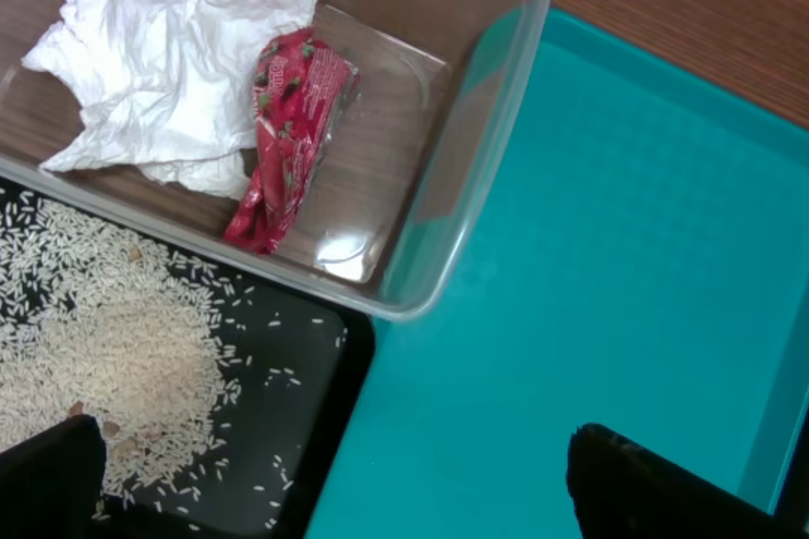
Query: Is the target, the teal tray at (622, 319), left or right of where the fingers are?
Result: right
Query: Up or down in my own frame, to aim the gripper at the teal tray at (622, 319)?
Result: down
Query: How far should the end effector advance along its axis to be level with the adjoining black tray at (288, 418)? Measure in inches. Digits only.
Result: 6.2
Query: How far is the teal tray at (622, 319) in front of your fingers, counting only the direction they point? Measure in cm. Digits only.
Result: 20.8
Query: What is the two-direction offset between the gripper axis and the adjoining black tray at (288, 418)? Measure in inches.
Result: 1.2 left / 5.5 down
